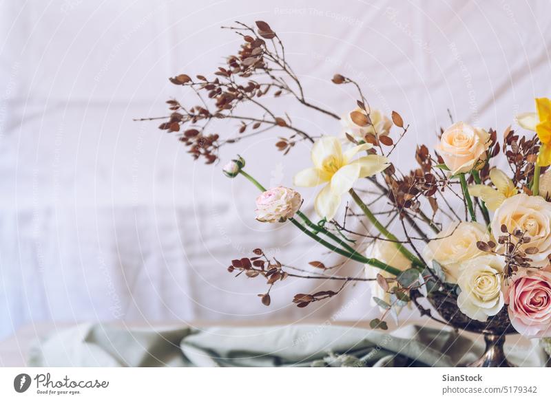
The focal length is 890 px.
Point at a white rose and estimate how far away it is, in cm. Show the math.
Position in the image: (455, 247)
Endpoints: (429, 265), (483, 225)
Size in pixels = √((483 - 429)² + (265 - 225)²) = 67 px
True size ≈ 7.3 cm
Distance = focal length × true size / size in pixels = 890 × 7.3 / 67 = 97.0 cm
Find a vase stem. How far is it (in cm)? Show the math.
Position in the image: (492, 353)
Endpoints: (487, 366), (501, 335)
Size in pixels = √((501 - 487)² + (366 - 335)²) = 34 px
True size ≈ 4.0 cm
Distance = focal length × true size / size in pixels = 890 × 4.0 / 34 = 104.7 cm
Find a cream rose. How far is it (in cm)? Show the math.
Position in the image: (387, 258)
Endpoints: (376, 305), (389, 241)
Size in pixels = √((389 - 376)² + (305 - 241)²) = 65 px
True size ≈ 7.5 cm
Distance = focal length × true size / size in pixels = 890 × 7.5 / 65 = 102.7 cm
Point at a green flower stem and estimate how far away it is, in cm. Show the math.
Position in the image: (326, 243)
Endpoints: (239, 172), (396, 275)
Size in pixels = √((396 - 239)² + (275 - 172)²) = 188 px
True size ≈ 21.0 cm
Distance = focal length × true size / size in pixels = 890 × 21.0 / 188 = 99.4 cm
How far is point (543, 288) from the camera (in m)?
0.93
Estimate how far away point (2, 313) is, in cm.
141.2
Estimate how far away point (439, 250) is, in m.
0.96
